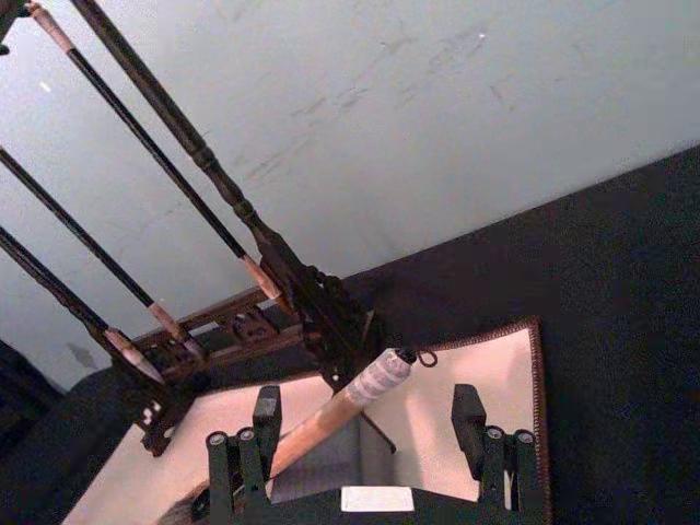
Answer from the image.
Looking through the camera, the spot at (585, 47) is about 0.31 m away.
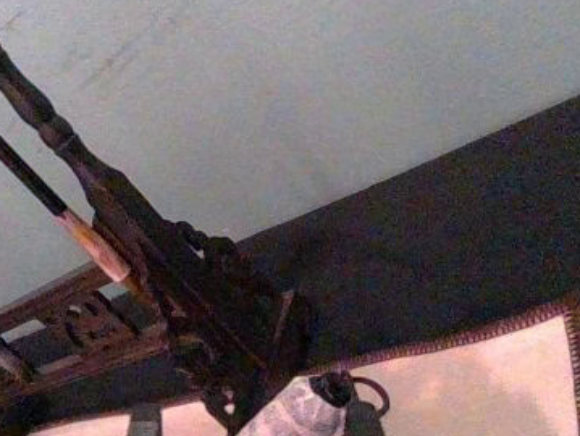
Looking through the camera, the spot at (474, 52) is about 0.35 m away.
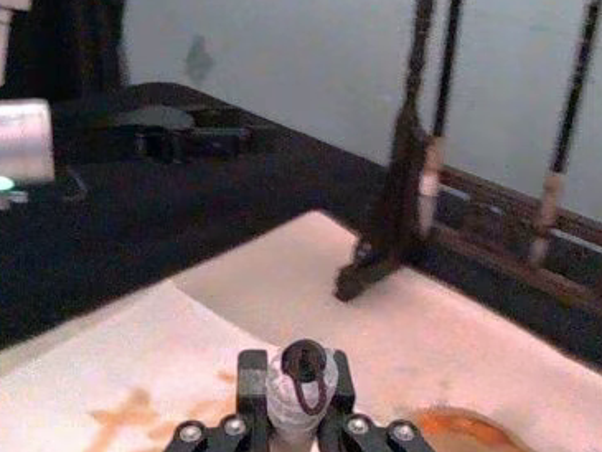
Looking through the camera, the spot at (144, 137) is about 0.42 m away.
